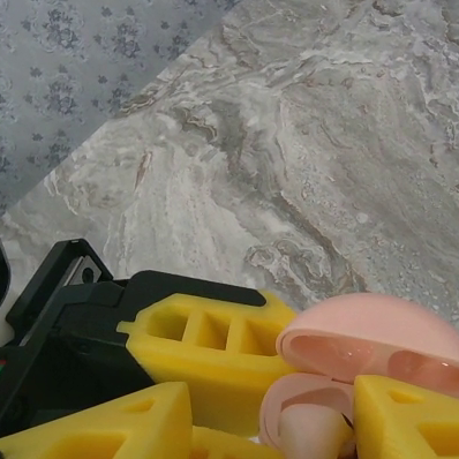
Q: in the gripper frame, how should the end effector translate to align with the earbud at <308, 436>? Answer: Right: 0.8cm and down: 0.5cm.
